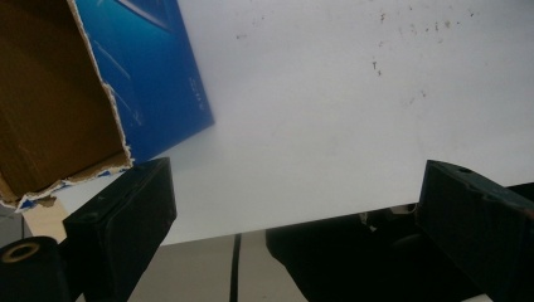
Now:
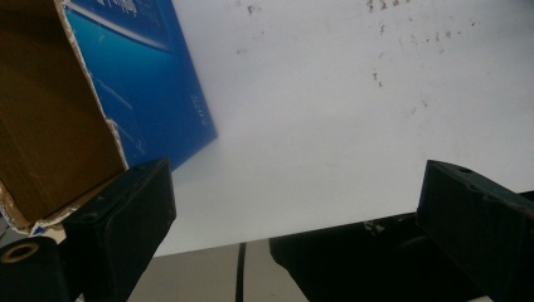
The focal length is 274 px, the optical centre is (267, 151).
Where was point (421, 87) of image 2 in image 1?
[420, 77]
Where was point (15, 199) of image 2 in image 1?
[2, 171]
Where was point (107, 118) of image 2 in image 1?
[104, 83]
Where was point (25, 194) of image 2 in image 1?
[13, 167]
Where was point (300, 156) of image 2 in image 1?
[298, 145]
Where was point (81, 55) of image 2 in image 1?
[78, 14]
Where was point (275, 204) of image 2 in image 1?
[271, 194]
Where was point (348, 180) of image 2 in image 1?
[345, 170]
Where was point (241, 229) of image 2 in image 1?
[236, 220]
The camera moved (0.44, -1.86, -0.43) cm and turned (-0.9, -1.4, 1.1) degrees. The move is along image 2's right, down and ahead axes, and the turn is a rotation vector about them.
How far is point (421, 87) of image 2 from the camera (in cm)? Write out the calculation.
In image 1: (420, 77)
Lens distortion: small
Corrected for the turn = (420, 77) rotated by (0.9, 1.4, -1.1) degrees = (428, 68)
Shift in y = 68 - 87 = -19 px
Pixels from centre = 68 - 151 = -83 px
Depth = (focal length × move down - pixels from centre × move ahead) / shift = (274 × (-1.86) - (-83) × (-0.43)) / (-19) = (-509.64 - 35.69) / (-19) = -545.33 / (-19) = 28.7 cm
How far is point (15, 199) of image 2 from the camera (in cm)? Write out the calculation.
In image 1: (2, 171)
Lens distortion: small
Corrected for the turn = (2, 171) rotated by (0.9, 1.4, -1.1) degrees = (15, 171)
Shift in y = 171 - 199 = -28 px
Pixels from centre = 171 - 151 = 20 px
Depth = (focal length × move down - pixels from centre × move ahead) / shift = (274 × (-1.86) - 20 × (-0.43)) / (-28) = (-509.64 - (-8.6)) / (-28) = -501.04 / (-28) = 17.9 cm
